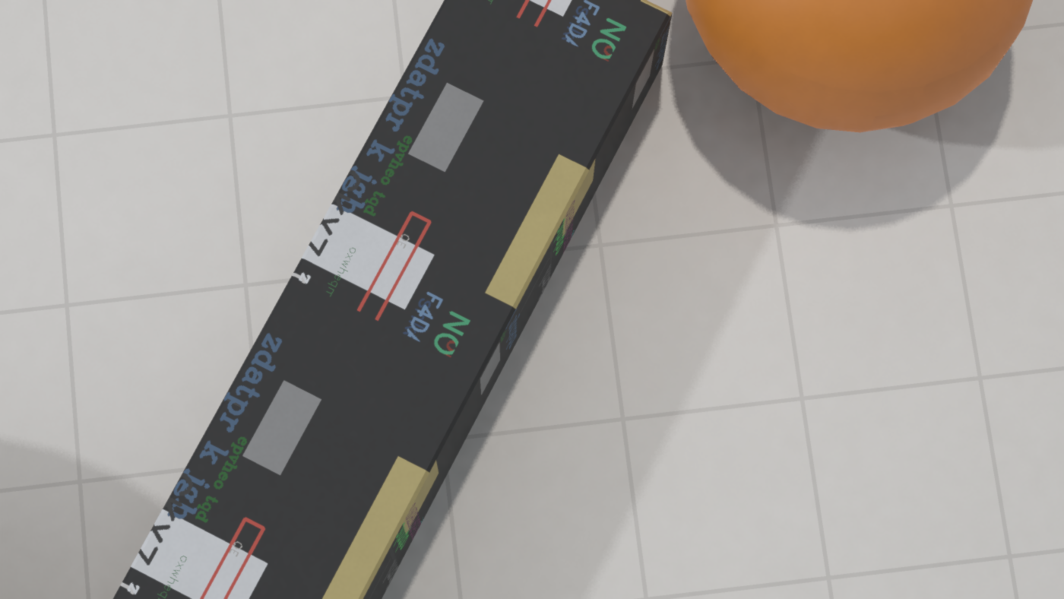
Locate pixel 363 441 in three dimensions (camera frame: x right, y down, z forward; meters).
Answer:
(-0.036, 0.030, 0.499)

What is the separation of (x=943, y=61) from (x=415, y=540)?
0.16 metres

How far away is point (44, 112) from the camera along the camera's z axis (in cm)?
55.4

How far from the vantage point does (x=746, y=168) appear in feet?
1.81

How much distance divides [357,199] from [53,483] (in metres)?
0.10

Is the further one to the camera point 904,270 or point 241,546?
point 904,270

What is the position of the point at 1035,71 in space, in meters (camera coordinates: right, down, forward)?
(0.121, -0.055, 0.559)

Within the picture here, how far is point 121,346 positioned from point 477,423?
85mm

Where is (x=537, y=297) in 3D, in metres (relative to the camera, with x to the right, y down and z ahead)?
(0.001, 0.000, 0.538)

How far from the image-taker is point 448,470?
53.2cm

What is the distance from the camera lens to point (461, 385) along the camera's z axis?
0.50 m

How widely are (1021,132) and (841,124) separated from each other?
0.06m

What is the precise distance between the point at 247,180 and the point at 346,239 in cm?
5.2

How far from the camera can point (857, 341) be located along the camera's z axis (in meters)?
0.54

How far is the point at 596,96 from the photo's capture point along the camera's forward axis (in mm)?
517

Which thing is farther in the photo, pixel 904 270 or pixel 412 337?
pixel 904 270

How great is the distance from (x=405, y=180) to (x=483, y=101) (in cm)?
2.5

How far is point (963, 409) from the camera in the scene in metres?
0.54

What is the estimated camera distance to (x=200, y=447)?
1.634ft

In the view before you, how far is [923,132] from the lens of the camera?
1.820 ft

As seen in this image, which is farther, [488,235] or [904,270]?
[904,270]
